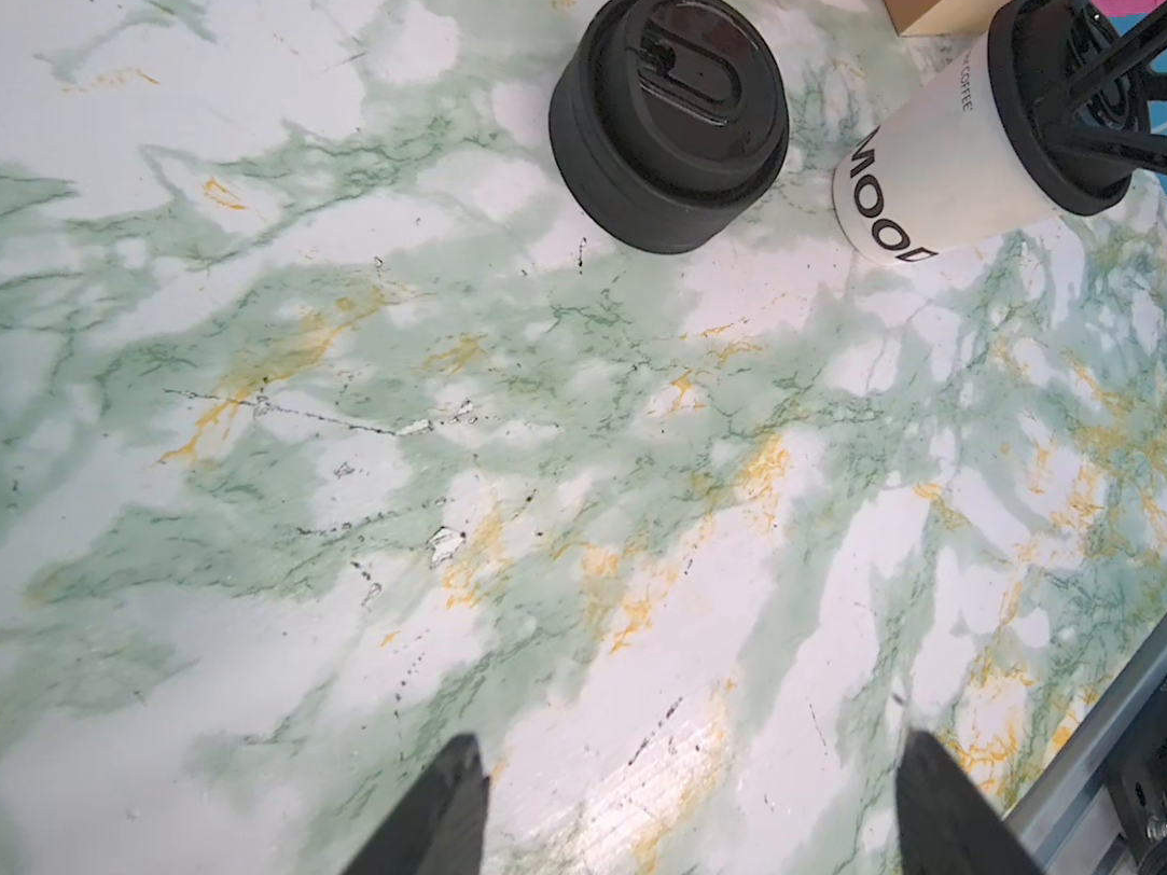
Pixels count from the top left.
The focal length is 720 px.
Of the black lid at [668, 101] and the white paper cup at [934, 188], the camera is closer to the black lid.
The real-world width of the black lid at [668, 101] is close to 3.6 inches.
